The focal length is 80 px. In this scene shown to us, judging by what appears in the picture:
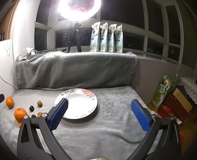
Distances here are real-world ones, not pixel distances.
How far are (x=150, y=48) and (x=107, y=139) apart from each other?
161.1 centimetres

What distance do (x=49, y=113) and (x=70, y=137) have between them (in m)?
0.17

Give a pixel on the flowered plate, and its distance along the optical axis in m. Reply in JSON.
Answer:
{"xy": [78, 102], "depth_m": 0.315}

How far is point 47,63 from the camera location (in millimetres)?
328

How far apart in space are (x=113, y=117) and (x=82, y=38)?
110.4 centimetres

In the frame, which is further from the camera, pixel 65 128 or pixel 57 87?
pixel 57 87

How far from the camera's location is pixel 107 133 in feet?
0.61

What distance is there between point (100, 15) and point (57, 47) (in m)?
0.82

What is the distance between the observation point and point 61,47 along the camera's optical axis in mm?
1021

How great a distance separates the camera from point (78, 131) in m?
0.19

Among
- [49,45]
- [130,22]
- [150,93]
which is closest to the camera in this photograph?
[150,93]

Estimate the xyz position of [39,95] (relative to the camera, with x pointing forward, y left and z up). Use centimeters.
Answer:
(32.4, 33.4, -10.0)

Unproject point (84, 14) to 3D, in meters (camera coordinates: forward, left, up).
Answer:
(0.339, 0.093, 0.387)

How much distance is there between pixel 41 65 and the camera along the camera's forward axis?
32.1 centimetres

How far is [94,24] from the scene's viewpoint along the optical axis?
457 mm

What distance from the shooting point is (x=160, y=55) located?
124.7 centimetres

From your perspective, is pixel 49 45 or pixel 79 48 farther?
pixel 49 45

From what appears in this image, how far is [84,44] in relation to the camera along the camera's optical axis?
1065 mm
